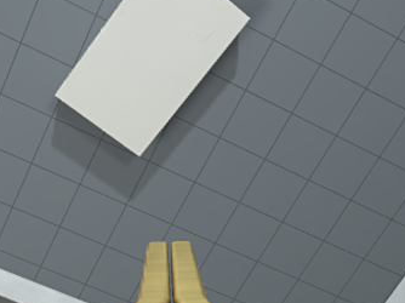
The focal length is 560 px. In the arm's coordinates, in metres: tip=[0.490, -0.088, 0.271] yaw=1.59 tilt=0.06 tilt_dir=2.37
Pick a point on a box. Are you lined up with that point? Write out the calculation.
Box: pixel (150, 56)
Going straight down, the gripper lands at: (144, 82)
Offset right in the picture ≈ 0.005 m
Offset up in the picture ≈ 0.018 m
Picture right, in the arm's axes = (cos(yaw), sin(yaw)) = (cos(1.59), sin(1.59)) = (-0.019, 1.000)
Picture up, in the arm's axes = (-sin(yaw), cos(yaw)) = (-1.000, -0.019)
Move = offset right × picture right + offset up × picture up = 0.005 × (-0.019, 1.000) + 0.018 × (-1.000, -0.019) = (-0.018, 0.005) m
New position = tip + move = (0.490, -0.088) + (-0.018, 0.005) = (0.472, -0.083) m
Length of the move = √((-0.018)² + 0.005²) = 0.019 m
Lined up (within 0.02 m)? 0.019 < 0.02, so yes
